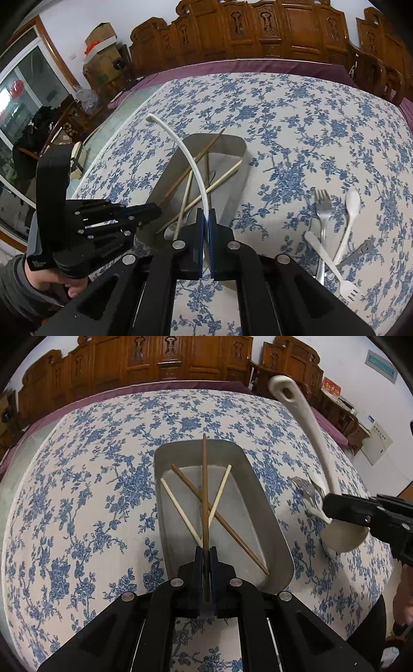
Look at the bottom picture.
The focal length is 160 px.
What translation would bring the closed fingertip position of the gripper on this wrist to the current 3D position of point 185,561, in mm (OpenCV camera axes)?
(-25, 24, 50)

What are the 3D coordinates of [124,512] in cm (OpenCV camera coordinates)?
(-11.4, 0.1, 20.0)

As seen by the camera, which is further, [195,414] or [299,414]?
[195,414]

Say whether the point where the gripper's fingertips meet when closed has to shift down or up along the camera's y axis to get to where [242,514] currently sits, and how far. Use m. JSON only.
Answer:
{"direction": "up", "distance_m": 0.030}

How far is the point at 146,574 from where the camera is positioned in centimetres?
16.7

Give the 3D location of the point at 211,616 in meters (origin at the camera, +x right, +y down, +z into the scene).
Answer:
(0.006, 0.118, 0.152)

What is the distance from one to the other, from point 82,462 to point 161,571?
0.267 meters

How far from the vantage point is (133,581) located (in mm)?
160

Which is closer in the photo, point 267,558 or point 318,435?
point 318,435

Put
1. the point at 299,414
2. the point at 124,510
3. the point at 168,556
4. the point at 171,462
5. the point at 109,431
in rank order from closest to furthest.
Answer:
the point at 299,414 → the point at 168,556 → the point at 124,510 → the point at 171,462 → the point at 109,431

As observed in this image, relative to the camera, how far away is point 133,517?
0.198m

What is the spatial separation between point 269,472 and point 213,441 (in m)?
0.124

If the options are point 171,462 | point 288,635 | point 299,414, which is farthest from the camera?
point 171,462

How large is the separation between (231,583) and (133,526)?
15.8 cm

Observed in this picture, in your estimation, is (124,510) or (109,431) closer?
(124,510)

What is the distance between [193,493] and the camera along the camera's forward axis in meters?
0.225

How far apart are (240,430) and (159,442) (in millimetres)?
186

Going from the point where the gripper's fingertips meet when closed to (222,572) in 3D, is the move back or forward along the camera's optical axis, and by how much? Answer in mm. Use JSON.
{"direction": "back", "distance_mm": 37}

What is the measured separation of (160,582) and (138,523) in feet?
0.268

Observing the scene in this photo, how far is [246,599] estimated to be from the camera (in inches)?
2.64

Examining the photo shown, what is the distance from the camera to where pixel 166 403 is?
14.60 inches

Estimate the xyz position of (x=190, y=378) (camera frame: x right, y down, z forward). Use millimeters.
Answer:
(-110, -942, 826)

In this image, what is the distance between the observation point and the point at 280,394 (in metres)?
0.065

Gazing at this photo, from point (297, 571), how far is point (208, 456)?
0.721ft

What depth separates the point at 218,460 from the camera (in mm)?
246

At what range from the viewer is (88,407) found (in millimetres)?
354

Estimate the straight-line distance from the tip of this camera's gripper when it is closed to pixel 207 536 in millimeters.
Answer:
15
